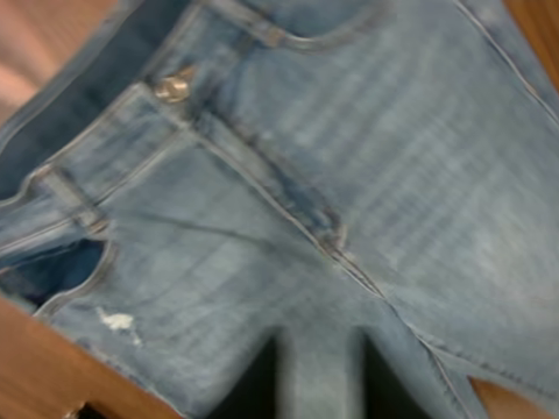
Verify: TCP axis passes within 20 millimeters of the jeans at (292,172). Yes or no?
No.
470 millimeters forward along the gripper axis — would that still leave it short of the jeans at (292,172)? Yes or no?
No.
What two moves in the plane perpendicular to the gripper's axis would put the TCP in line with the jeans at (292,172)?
Left by 23 millimeters and down by 29 millimeters.
